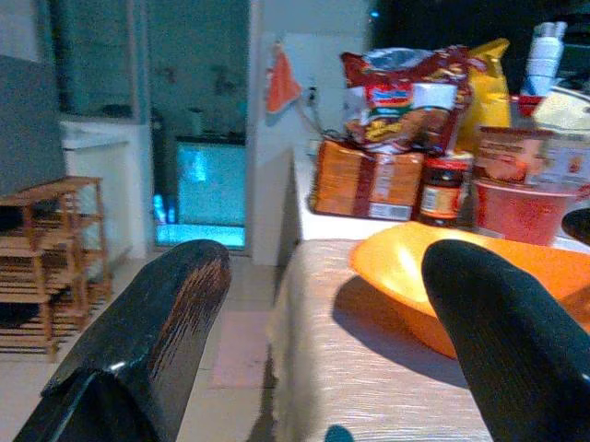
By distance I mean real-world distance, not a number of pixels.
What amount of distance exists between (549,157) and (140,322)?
651 mm

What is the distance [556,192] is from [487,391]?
0.503 m

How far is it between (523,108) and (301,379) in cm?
59.6

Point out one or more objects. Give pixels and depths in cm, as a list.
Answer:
- bowl (403, 268): 34.3 cm

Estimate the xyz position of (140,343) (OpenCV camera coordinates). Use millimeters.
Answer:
(-25, 19, 60)

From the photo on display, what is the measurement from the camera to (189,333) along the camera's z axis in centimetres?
7.5

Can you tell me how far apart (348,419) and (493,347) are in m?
0.156

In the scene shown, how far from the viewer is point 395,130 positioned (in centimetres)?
57.3

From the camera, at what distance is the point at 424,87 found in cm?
54.8

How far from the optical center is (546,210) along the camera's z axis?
48.4 cm

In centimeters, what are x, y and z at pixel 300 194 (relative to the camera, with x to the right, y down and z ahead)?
(0.2, -5.2, 75.5)

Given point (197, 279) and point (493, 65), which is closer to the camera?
point (197, 279)

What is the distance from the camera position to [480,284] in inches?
3.04

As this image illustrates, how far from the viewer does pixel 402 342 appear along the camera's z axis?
0.273 m

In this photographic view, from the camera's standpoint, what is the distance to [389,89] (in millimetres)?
556

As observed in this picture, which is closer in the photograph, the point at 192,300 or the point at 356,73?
the point at 192,300

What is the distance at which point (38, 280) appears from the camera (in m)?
1.165

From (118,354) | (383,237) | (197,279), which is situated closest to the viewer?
(118,354)
